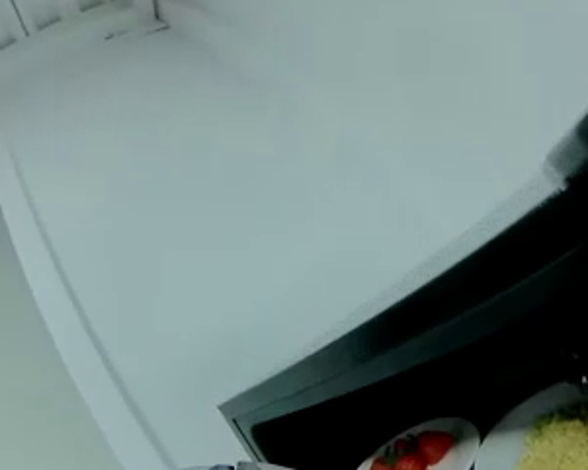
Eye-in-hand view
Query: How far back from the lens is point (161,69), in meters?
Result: Around 1.24 m.
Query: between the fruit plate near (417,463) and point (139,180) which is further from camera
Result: Point (139,180).
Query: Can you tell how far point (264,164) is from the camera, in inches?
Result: It's 38 in away.
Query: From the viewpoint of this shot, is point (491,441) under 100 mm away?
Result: nope
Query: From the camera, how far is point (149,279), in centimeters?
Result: 72 cm from the camera.
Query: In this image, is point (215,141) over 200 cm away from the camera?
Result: nope
